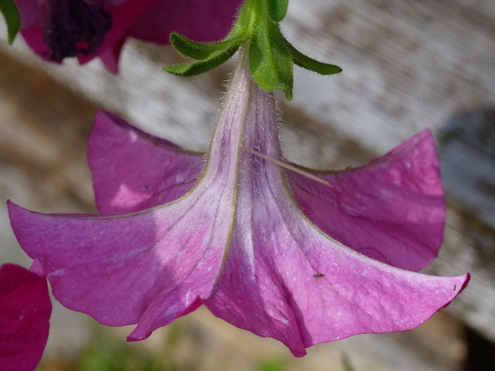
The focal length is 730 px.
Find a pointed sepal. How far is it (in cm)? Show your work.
Position in the image: (202, 64)
Endpoints: (164, 70), (236, 50)
Apparent size = √((236 - 164)² + (70 - 50)²) = 75 px
Actual size ≈ 1.1 cm
Distance = focal length · actual size / apparent size = 730 · 1.1 / 75 = 10.7 cm
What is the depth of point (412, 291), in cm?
10.4
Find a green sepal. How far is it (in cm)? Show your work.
Position in the image: (270, 58)
Endpoints: (261, 22), (287, 99)
Apparent size = √((287 - 261)² + (99 - 22)²) = 81 px
Actual size ≈ 1.2 cm
Distance = focal length · actual size / apparent size = 730 · 1.2 / 81 = 10.8 cm
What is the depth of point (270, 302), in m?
0.106
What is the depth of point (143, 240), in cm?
10.9
